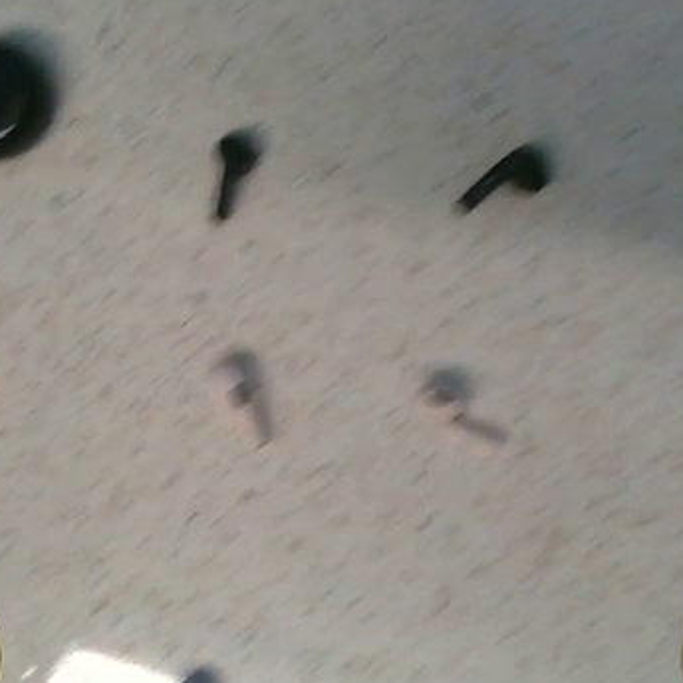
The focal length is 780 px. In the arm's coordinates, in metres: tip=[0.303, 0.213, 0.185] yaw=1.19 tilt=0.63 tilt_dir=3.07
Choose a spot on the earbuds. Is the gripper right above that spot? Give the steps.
Earbuds: pixel (235, 153)
Where the gripper would land: (446, 506)
Error right in the picture ≈ -0.072 m
Error up in the picture ≈ 0.127 m
Picture right, in the arm's axes = (cos(yaw), sin(yaw)) = (cos(1.19), sin(1.19)) = (0.372, 0.928)
Picture up, in the arm's axes = (-sin(yaw), cos(yaw)) = (-0.928, 0.372)
Move = error right × picture right + error up × picture up = -0.072 × (0.372, 0.928) + 0.127 × (-0.928, 0.372) = (-0.145, -0.020) m
Target = tip + move = (0.303, 0.213) + (-0.145, -0.020) = (0.158, 0.193) m
Length of the move = √((-0.145)² + (-0.020)²) = 0.146 m
Lined up (within 0.02 m)? 0.146 ≥ 0.02, so no
